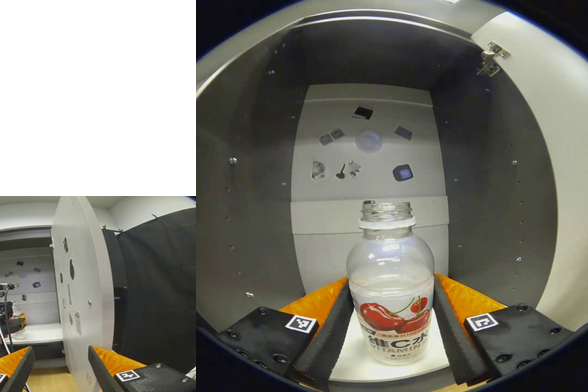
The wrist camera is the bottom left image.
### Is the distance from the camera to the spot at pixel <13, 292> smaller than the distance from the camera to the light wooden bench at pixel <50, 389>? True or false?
False

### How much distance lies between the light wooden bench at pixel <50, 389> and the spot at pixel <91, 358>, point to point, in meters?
0.532

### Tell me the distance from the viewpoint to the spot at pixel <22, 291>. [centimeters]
68.5

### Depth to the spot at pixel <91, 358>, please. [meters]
0.128

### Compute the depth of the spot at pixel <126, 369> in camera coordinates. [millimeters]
88

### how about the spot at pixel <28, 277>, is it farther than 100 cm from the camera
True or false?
False

